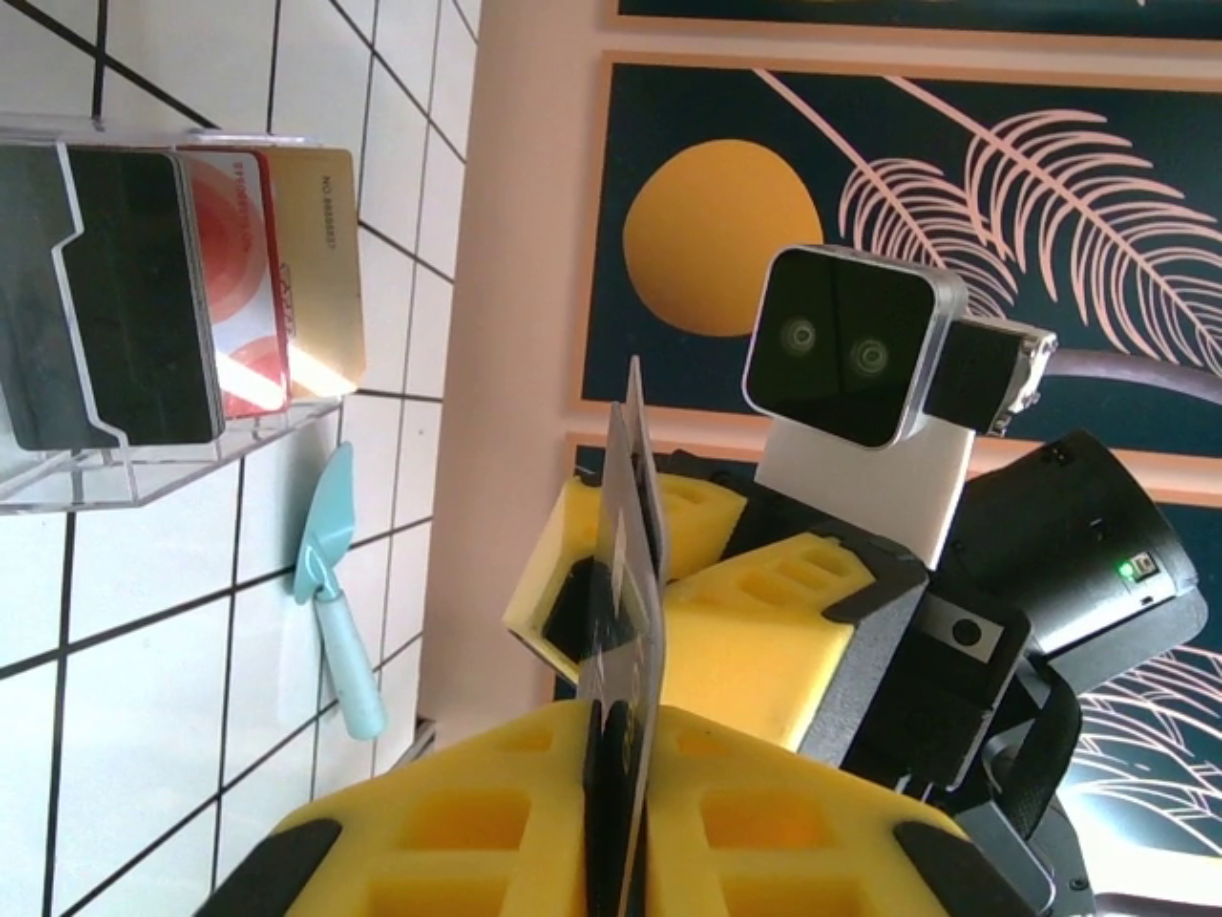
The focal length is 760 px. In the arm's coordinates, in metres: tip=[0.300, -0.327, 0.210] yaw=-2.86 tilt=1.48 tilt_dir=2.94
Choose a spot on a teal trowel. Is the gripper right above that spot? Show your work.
Teal trowel: pixel (333, 514)
Going straight down, the gripper lands: left of the picture
Error right in the picture ≈ 0.181 m
Error up in the picture ≈ -0.262 m
Picture right, in the arm's axes = (cos(yaw), sin(yaw)) = (cos(-2.86), sin(-2.86)) = (-0.961, -0.278)
Picture up, in the arm's axes = (-sin(yaw), cos(yaw)) = (0.278, -0.961)
Move = error right × picture right + error up × picture up = 0.181 × (-0.961, -0.278) + (-0.262) × (0.278, -0.961) = (-0.247, 0.201) m
Target = tip + move = (0.300, -0.327) + (-0.247, 0.201) = (0.053, -0.126) m
Length of the move = √((-0.247)² + 0.201²) = 0.318 m
Lined up (within 0.02 m)? 0.318 ≥ 0.02, so no
